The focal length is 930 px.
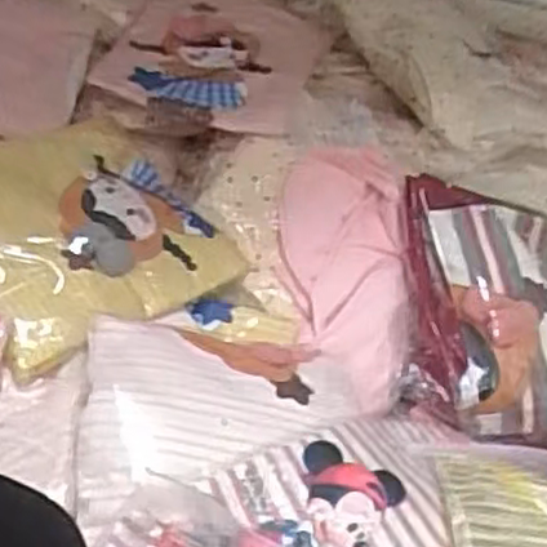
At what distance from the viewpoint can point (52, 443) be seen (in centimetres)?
68.8

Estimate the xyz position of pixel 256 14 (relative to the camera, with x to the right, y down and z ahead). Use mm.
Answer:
(-20, -295, 1069)

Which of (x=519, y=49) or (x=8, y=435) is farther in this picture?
(x=519, y=49)

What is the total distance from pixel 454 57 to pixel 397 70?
2.58 inches

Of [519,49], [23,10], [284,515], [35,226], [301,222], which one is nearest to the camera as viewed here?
[284,515]

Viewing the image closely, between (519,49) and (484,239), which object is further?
(519,49)

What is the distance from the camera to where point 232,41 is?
3.334 ft

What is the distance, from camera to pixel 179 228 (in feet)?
2.84

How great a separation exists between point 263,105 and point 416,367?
0.32 m

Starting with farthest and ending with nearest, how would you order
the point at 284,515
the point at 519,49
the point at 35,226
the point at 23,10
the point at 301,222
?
the point at 519,49 → the point at 23,10 → the point at 301,222 → the point at 35,226 → the point at 284,515

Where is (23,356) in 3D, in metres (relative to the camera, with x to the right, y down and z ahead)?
(-0.196, 0.065, 0.724)

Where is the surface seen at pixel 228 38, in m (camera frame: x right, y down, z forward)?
(-0.048, -0.254, 1.011)

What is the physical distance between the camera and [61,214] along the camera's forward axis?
809 mm

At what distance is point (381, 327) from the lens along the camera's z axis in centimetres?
84.2

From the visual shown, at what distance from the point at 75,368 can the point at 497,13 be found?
2.256 feet

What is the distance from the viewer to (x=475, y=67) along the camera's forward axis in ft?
3.51

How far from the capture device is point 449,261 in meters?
0.85

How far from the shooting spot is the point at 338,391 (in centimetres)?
74.4

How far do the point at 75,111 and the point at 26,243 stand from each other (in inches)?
7.76

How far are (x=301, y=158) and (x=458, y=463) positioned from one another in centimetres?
33.3

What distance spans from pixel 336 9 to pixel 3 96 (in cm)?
41.2

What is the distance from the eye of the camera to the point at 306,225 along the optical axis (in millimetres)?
874
